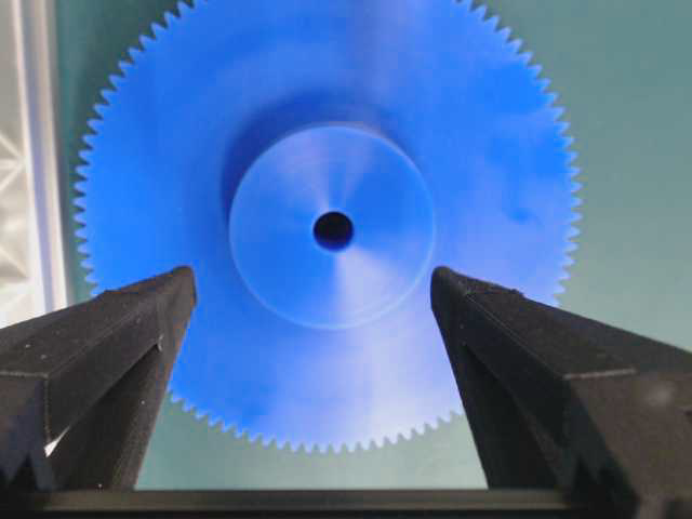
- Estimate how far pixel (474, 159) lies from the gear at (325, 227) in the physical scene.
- 49 millimeters
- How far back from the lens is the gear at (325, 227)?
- 205 millimeters
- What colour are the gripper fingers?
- The gripper fingers are dark, close to black.
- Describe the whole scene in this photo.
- A bright blue toothed wheel with a raised round hub and a dark hole in its centre lies on a green surface. Two dark gripper fingers reach in from the lower left and lower right, joined by a dark bar along the bottom edge. A strip of something silvery and white runs down the left side.
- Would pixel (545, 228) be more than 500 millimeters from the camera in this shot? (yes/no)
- no
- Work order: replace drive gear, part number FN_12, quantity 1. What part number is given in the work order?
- The part number is FN_12.
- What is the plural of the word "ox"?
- The plural of "ox" is "oxen".
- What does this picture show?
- It shows a blue gear on a green surface, seen from above between two dark gripper fingers.
